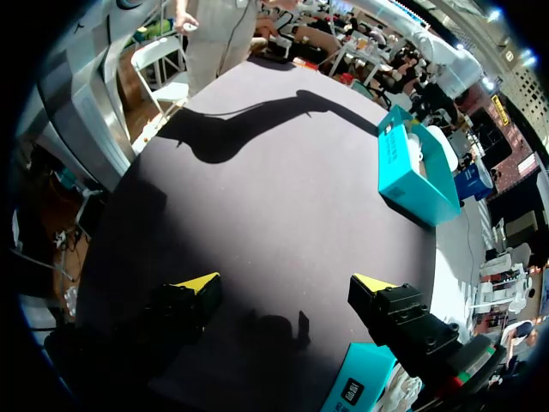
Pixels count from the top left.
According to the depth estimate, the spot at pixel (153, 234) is 11.3 inches from the camera.
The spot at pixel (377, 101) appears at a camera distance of 94.2 inches.
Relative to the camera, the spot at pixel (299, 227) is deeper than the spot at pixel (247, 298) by 3.1 inches.
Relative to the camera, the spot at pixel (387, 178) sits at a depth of 18.1 inches.
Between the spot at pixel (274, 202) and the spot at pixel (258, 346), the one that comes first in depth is the spot at pixel (258, 346).
